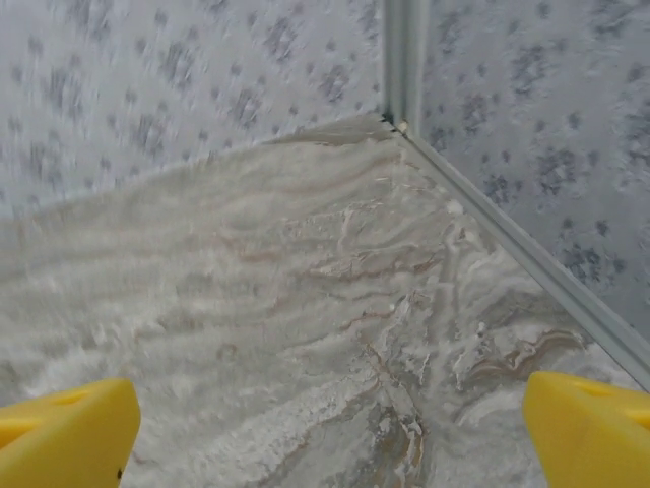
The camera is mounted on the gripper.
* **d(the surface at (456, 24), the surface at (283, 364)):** 36.5 centimetres.
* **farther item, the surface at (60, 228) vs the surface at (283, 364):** The surface at (60, 228).
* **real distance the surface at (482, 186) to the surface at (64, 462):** 43.3 centimetres.
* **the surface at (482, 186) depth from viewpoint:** 43.1 centimetres.
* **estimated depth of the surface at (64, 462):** 7.1 centimetres.
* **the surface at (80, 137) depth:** 42.9 centimetres.
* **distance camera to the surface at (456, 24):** 39.6 centimetres.
